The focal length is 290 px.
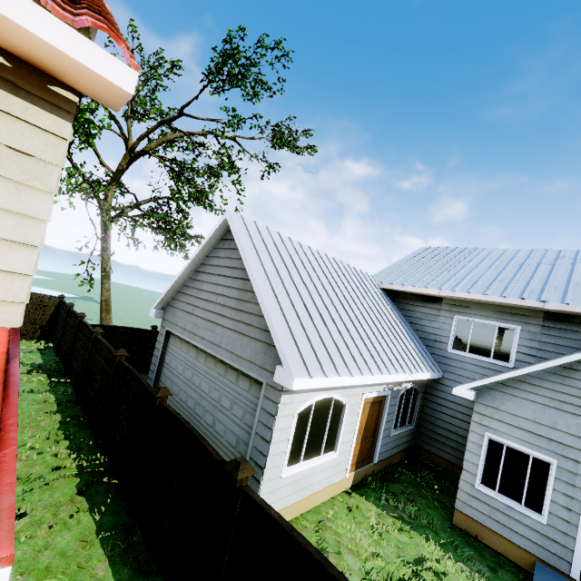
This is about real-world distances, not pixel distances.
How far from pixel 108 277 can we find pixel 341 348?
52.8ft

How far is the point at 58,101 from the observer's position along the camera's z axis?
8.30 ft

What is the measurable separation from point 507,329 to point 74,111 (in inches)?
478

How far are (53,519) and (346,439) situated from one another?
6.09 m

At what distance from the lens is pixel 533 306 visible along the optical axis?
8984 mm

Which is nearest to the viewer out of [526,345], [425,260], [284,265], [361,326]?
[284,265]

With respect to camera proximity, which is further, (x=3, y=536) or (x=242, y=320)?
(x=242, y=320)

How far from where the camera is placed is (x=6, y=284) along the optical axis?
8.05 ft

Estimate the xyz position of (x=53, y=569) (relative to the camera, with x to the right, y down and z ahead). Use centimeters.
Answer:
(-352, 414, 431)

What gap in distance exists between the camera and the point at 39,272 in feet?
187

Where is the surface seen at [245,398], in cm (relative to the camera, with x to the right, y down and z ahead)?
(-99, 239, 641)

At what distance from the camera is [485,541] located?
22.8ft

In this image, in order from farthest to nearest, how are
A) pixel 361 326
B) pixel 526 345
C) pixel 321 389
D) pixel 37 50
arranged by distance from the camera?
pixel 526 345, pixel 361 326, pixel 321 389, pixel 37 50

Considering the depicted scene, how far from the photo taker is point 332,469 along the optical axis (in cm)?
720

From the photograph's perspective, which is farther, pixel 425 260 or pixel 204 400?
pixel 425 260

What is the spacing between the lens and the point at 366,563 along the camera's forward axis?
5.71 meters

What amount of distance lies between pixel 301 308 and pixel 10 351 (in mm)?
5237

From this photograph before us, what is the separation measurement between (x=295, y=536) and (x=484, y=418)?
21.5 ft

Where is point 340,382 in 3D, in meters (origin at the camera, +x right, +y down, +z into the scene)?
(1.05, 1.93, 6.08)

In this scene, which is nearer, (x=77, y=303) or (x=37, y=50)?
(x=37, y=50)

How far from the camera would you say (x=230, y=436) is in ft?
21.4

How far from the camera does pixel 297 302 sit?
6.88 metres

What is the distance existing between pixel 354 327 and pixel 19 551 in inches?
300
